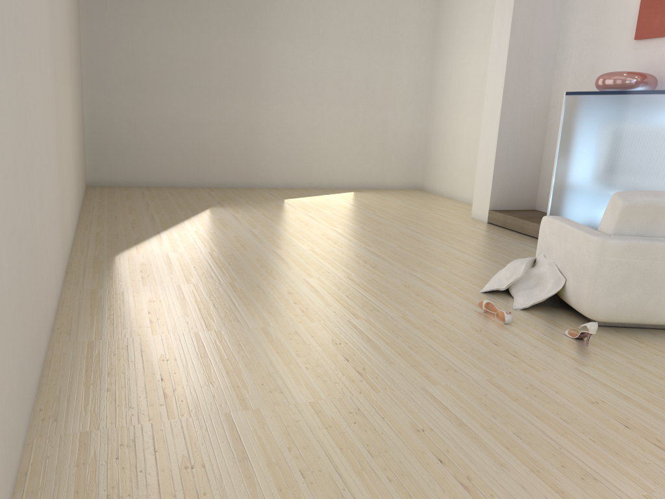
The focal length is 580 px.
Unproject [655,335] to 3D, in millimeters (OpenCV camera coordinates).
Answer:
(1973, 525, 3516)

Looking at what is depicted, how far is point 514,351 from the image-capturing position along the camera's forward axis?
10.3ft

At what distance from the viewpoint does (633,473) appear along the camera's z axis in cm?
209

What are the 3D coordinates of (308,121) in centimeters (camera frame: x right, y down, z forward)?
(-38, -202, 913)

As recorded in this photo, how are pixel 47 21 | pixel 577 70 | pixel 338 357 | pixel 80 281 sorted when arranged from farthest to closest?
1. pixel 577 70
2. pixel 80 281
3. pixel 47 21
4. pixel 338 357

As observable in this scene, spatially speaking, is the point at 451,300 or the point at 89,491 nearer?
the point at 89,491

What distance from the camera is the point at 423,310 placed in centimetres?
373

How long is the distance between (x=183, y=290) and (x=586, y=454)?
8.60 ft

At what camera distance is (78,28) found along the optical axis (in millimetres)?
7227

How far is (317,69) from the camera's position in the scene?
8985mm

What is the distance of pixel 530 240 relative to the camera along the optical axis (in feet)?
20.4

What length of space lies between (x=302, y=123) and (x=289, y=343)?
6.52 metres

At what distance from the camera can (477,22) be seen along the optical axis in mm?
8393

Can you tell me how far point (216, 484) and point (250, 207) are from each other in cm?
554

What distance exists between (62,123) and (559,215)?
4.73m

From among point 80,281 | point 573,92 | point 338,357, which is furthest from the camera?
point 573,92

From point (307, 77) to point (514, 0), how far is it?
3.44m

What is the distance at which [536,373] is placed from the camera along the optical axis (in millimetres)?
2874

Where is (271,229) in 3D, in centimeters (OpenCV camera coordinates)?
(-64, -21, 597)

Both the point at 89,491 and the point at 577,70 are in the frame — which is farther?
the point at 577,70

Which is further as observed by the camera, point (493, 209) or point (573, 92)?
point (493, 209)

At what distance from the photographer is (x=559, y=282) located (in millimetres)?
3829

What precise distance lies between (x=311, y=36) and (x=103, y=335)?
6.94 m
